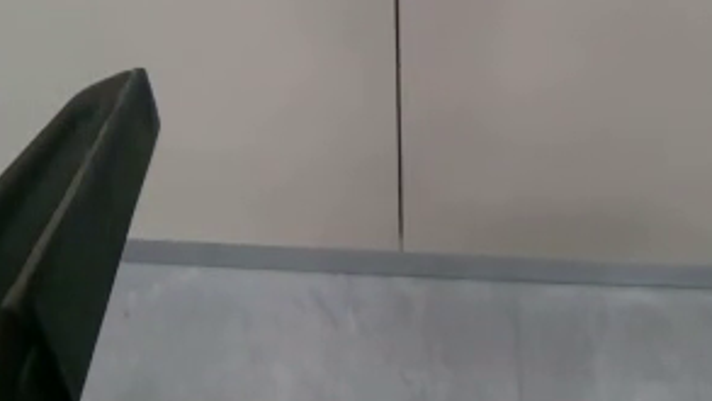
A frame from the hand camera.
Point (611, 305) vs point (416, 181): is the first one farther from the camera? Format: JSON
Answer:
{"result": true}
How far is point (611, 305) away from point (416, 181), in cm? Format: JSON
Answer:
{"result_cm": 28.8}
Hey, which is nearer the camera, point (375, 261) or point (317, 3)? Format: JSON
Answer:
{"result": "point (317, 3)"}
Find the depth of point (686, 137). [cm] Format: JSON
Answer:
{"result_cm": 62.4}
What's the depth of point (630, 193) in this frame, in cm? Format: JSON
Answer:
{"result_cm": 67.9}
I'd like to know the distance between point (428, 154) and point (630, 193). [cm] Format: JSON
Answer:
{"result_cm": 17.9}
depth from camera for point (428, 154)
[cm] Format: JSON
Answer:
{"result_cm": 66.7}
